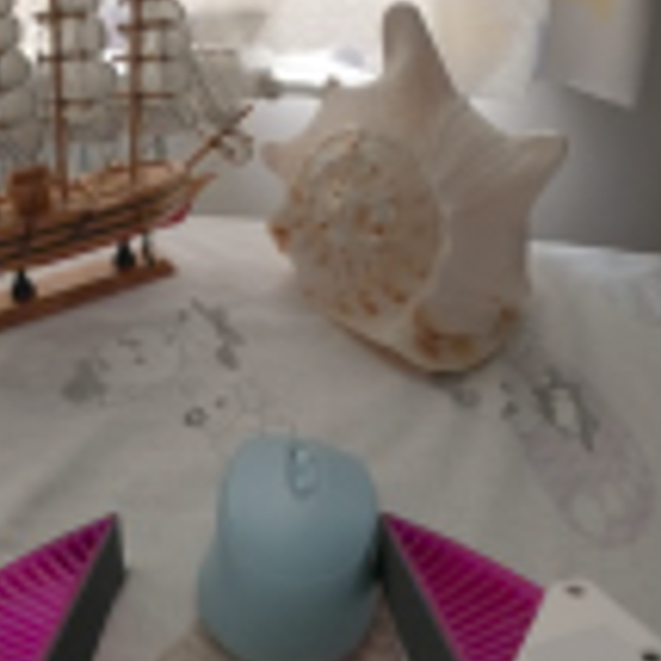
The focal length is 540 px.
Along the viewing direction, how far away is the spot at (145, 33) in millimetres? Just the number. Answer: 248
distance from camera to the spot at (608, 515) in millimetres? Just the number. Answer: 232
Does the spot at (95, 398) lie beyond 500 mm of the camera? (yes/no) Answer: no
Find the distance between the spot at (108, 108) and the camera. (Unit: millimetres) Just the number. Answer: 252
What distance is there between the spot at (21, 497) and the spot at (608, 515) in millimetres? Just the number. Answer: 273
